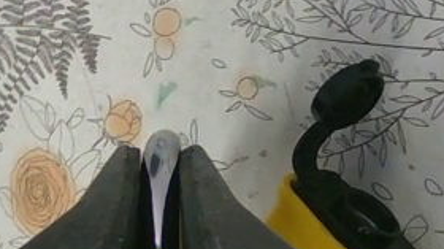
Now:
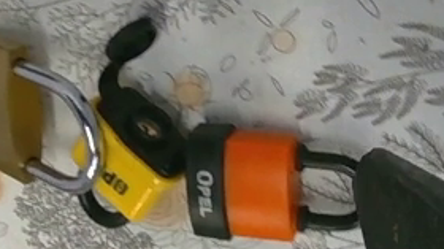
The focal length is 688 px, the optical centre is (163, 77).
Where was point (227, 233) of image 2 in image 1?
out of view
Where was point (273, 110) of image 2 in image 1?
out of view
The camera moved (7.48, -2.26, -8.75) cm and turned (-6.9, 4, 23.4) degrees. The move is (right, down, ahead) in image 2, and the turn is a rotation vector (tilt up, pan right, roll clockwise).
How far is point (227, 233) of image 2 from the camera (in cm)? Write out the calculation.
Same point in image 1: out of view, so can't triangulate
Estimated depth ≈ 27.5 cm
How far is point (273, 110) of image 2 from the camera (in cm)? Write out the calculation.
Same point in image 1: out of view, so can't triangulate
Estimated depth ≈ 27.2 cm
